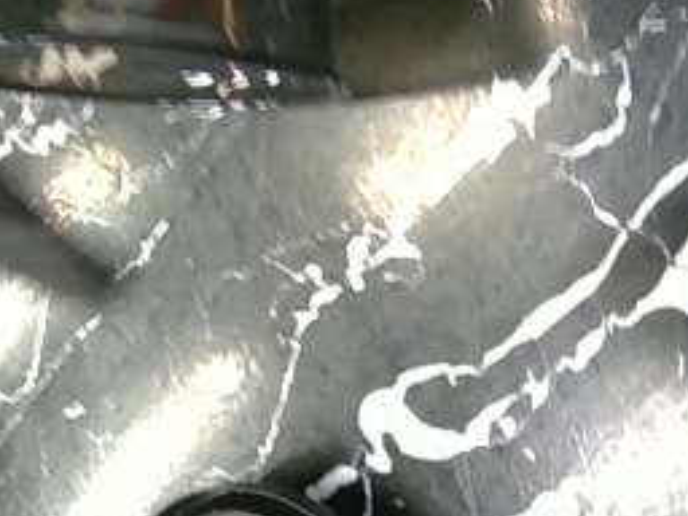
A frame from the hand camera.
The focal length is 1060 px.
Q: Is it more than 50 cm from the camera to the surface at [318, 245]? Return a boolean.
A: false
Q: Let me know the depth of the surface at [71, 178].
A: The camera is 28 cm from the surface at [71, 178].
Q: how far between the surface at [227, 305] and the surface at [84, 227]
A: Straight line: 5 cm.
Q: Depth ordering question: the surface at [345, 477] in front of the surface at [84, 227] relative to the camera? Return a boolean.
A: true
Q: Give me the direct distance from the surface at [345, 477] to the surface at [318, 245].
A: It comes to 5 cm.
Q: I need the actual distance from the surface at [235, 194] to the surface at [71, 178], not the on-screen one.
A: Just about 6 cm.
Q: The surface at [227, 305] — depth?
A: 25 cm from the camera.
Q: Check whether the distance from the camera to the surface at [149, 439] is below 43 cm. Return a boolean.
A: true
